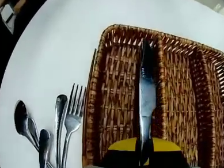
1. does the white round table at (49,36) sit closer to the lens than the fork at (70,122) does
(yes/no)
No.
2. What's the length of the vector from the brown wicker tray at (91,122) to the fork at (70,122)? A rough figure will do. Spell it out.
Six centimetres.
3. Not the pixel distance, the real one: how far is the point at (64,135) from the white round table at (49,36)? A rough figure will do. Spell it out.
Twenty centimetres.
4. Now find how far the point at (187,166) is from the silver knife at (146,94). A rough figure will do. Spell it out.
Eight centimetres.
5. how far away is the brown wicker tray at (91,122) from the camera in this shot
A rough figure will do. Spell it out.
Twelve centimetres.
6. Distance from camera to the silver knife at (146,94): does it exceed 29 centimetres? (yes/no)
No.
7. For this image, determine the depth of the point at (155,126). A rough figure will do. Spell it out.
Fifteen centimetres.
